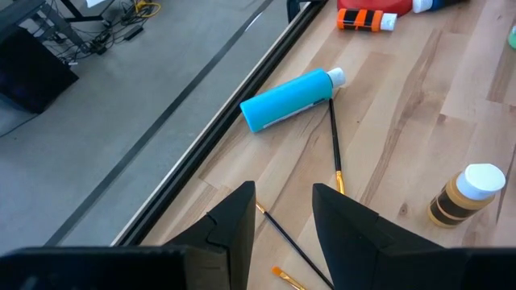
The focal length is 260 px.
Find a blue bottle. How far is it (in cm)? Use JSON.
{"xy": [300, 93], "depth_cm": 38.1}
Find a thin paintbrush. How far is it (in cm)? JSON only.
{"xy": [300, 253], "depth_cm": 30.3}
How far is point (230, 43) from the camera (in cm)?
196.3
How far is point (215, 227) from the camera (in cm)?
6.8
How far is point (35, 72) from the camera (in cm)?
195.2
